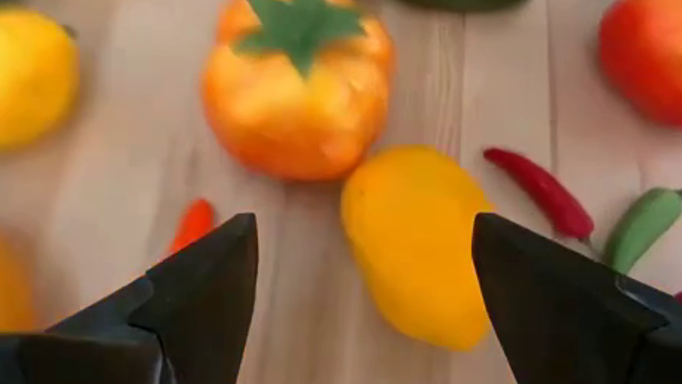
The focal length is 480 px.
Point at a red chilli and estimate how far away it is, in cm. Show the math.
Position in the image: (573, 223)
Endpoints: (502, 150), (588, 238)
Apparent span = √((588 − 502)² + (238 − 150)²) = 123 px
True span ≈ 5.2 cm
Depth = focal length × true span ÷ apparent span = 480 × 5.2 ÷ 123 = 20.3 cm
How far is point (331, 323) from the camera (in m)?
0.196
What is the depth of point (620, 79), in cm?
22.3
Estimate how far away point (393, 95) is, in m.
0.231
